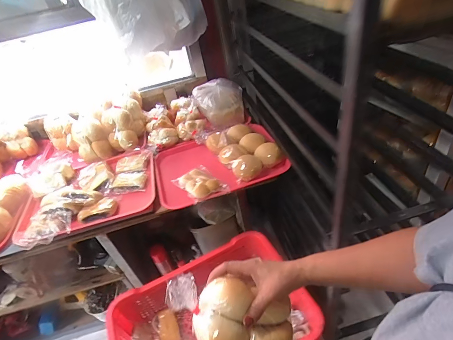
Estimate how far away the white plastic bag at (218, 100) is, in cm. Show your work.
Endpoints: (192, 97), (242, 97)
Actual span ~ 19.7 cm
Apparent span = 242 - 192 = 50 px
Focal length ~ 280 px
Distance = focal length * actual span / apparent span = 280 * 19.7 / 50 = 110.3 cm
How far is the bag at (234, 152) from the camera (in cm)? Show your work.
Endpoints: (200, 132), (250, 180)
Actual span ~ 23.4 cm
Apparent span = sqrt((250 - 200)**2 + (180 - 132)**2) = 69 px
Distance = focal length * actual span / apparent span = 280 * 23.4 / 69 = 95.0 cm
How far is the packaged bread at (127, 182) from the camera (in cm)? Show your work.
Endpoints: (112, 184), (147, 180)
Actual span ~ 11.3 cm
Apparent span = sqrt((147 - 112)**2 + (184 - 180)**2) = 35 px
Distance = focal length * actual span / apparent span = 280 * 11.3 / 35 = 90.4 cm
